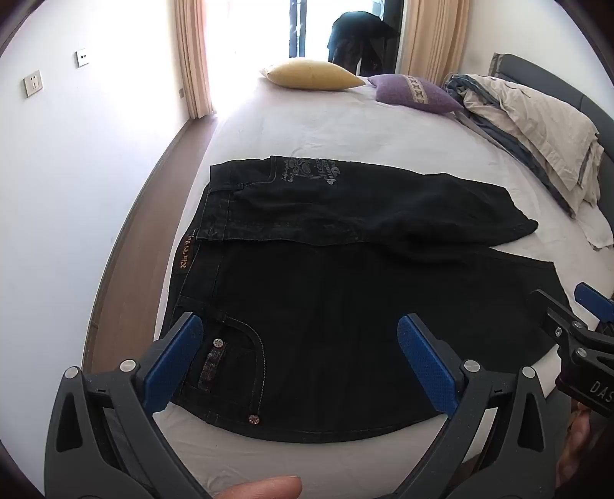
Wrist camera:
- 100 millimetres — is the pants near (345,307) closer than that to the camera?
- No
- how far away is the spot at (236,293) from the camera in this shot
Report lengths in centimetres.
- 28.8 centimetres
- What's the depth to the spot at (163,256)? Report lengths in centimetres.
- 118.1 centimetres
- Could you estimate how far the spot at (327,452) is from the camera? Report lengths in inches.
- 7.4 inches
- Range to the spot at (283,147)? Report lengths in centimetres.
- 52.1 centimetres
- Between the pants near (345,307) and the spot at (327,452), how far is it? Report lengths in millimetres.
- 181 millimetres
